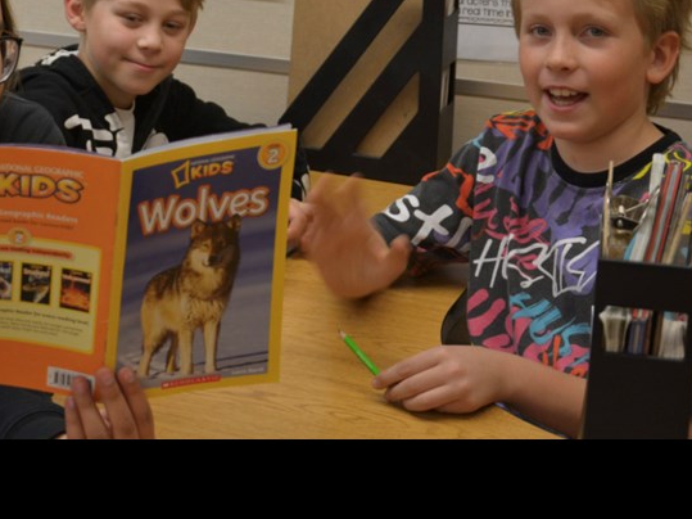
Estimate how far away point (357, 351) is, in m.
1.407
